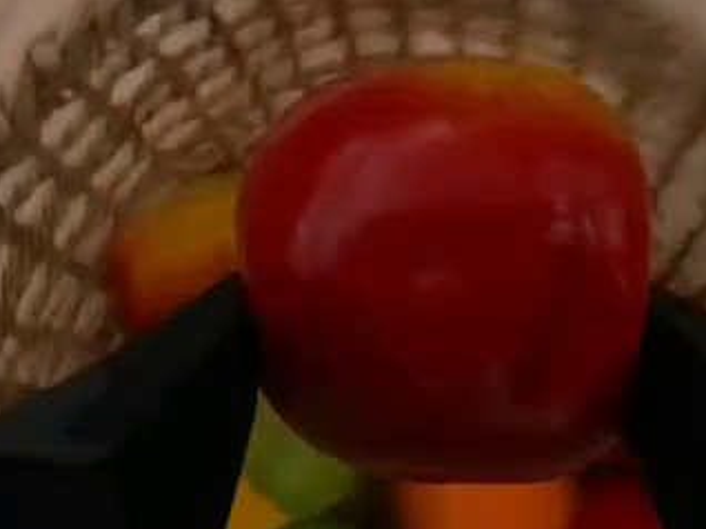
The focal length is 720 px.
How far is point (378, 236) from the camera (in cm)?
8.1
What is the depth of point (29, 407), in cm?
6.5
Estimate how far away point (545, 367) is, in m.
0.083
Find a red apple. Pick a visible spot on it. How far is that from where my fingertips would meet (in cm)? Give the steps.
Where the fingertips would meet: pixel (445, 315), depth ≈ 11.0 cm
Red apple: pixel (438, 263), depth ≈ 8.1 cm
Ahead = object depth - fingertip depth = 8.1 - 11.0 = -2.9 cm
Right of the fingertips ≈ -0.3 cm
Down from the fingertips ≈ -1.1 cm
Distance = √(ahead² + right² + down²) = √((-2.9)² + (-0.3)² + (-1.1)²) = 3.1 cm
